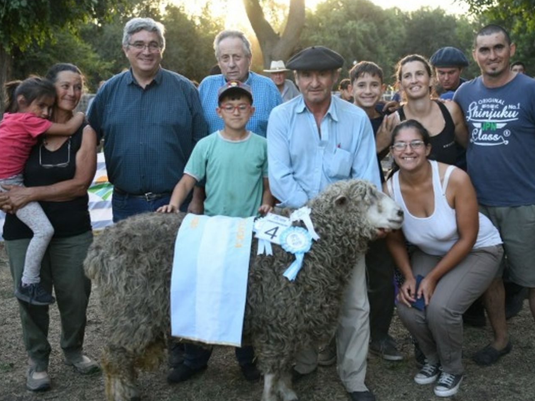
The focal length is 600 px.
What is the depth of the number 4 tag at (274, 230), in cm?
398.8
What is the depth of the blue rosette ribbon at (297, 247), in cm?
393.0
